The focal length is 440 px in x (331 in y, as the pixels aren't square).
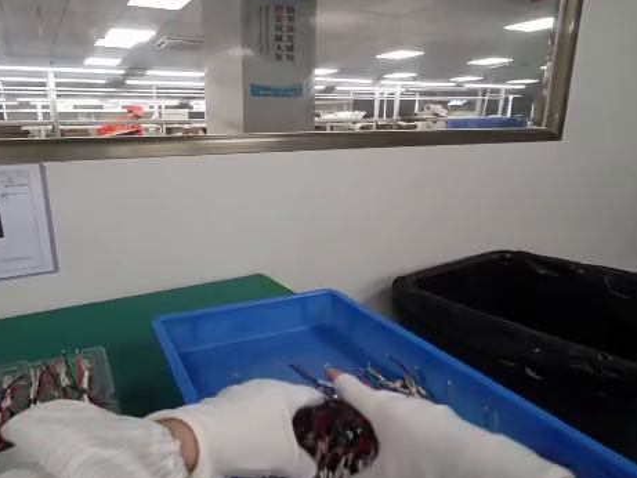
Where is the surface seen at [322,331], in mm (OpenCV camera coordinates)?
(-1, 158, 616)

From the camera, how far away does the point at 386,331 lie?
20.84 inches

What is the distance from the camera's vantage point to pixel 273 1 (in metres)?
2.406

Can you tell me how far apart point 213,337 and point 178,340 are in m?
0.045

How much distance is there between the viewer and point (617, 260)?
1.710m

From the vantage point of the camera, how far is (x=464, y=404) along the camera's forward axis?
0.440 meters

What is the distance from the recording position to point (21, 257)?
57.0 cm

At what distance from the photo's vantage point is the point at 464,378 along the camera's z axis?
44.1 centimetres

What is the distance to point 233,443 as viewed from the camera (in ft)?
0.818

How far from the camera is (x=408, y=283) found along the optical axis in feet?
3.212

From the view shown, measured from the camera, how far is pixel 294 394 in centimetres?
31.9

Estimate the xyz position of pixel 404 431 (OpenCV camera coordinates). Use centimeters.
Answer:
(4.6, 14.9, 29.8)

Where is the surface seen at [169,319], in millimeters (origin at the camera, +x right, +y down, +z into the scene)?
(-179, 126, 516)
